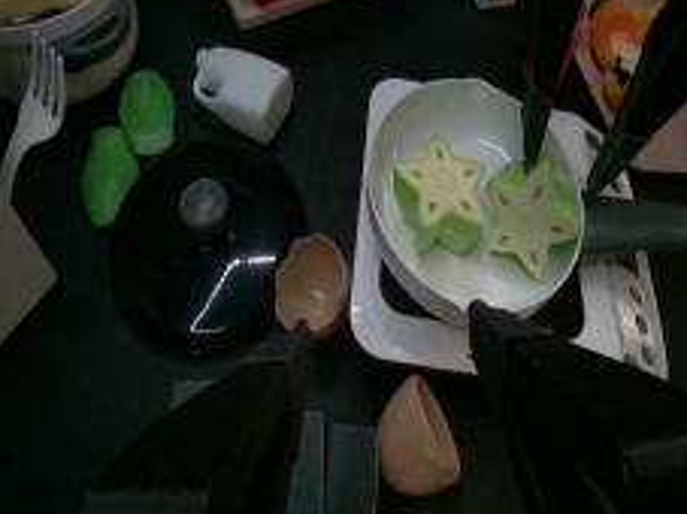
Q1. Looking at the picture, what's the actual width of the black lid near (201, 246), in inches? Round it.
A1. 4 in

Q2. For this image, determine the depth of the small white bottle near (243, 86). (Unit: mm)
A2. 302 mm

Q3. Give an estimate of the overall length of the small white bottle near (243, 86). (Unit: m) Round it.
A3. 0.06 m

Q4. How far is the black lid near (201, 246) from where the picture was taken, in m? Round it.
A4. 0.27 m

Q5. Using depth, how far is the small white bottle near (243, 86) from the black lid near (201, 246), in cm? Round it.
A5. 9 cm

